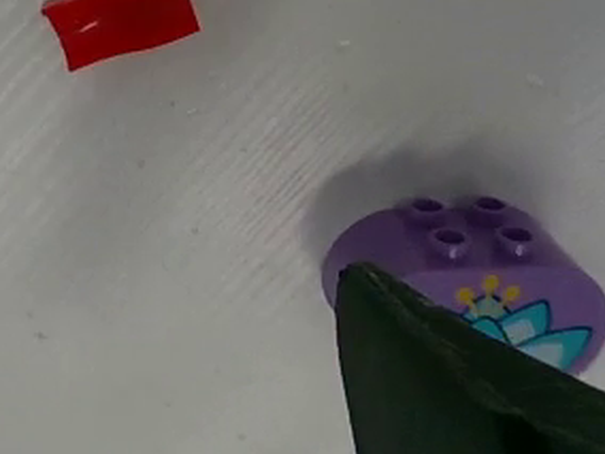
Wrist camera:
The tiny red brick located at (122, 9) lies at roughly 17.4cm from the camera.
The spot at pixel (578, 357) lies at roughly 21.7cm from the camera.
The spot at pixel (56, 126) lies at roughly 19.5cm from the camera.
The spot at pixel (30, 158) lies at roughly 19.7cm from the camera.
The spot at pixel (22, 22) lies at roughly 18.1cm from the camera.
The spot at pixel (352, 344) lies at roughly 14.1cm from the camera.
